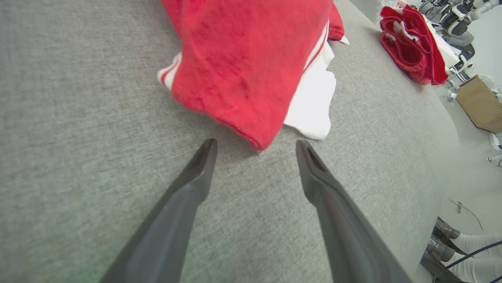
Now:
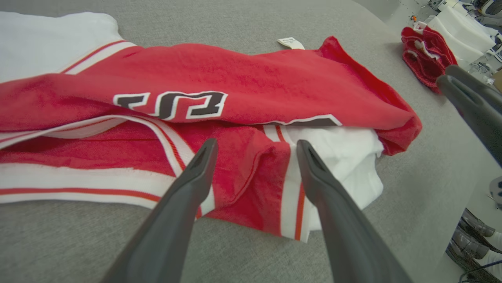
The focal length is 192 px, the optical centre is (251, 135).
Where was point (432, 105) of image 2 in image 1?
[410, 90]
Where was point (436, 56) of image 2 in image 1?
[415, 38]
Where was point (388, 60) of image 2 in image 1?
[366, 40]
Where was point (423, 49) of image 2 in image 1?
[402, 30]
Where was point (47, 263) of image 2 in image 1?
out of view
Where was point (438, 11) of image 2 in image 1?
hidden
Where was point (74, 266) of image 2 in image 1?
out of view
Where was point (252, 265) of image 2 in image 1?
hidden
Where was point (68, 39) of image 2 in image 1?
out of view
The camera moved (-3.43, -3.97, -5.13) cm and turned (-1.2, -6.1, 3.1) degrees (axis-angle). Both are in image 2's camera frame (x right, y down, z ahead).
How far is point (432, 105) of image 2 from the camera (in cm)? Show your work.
Same point in image 1: (410, 90)
Lens distortion: too large to triangulate
Estimated depth ~ 31.6 cm
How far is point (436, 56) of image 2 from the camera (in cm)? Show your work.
Same point in image 1: (415, 38)
Lens distortion: too large to triangulate
Estimated depth ~ 30.6 cm
